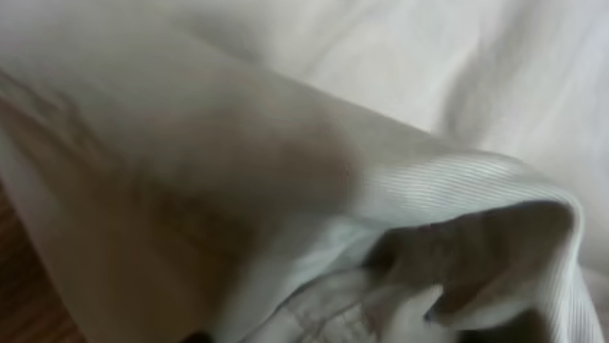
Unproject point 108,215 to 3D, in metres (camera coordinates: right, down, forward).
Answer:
(-0.049, 0.011, 0.120)

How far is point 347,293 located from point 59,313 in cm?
7.8

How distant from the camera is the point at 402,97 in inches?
5.86

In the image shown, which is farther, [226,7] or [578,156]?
[578,156]

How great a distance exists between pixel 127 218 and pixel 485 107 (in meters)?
0.112

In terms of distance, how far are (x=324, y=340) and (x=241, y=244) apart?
31 mm

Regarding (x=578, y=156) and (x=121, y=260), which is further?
(x=578, y=156)

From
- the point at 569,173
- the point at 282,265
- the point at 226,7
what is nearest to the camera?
the point at 282,265

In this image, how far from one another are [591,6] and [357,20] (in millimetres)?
86

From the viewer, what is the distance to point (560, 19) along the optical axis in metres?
0.156

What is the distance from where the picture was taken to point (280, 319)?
0.116 m

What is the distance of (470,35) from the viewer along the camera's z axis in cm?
15.3

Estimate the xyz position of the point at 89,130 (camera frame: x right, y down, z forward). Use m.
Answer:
(-0.050, -0.009, 0.114)

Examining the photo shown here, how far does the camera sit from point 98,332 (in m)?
0.127

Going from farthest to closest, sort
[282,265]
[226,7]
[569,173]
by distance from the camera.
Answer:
1. [569,173]
2. [226,7]
3. [282,265]

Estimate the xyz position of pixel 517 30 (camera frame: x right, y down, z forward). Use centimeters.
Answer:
(7.1, -4.7, 15.3)

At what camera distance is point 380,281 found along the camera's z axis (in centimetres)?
11.2

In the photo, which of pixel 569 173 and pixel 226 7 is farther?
pixel 569 173

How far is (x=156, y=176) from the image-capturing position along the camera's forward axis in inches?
4.48

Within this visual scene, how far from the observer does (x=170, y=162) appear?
11.2 cm

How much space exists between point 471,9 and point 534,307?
0.349ft

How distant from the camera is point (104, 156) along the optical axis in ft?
0.380
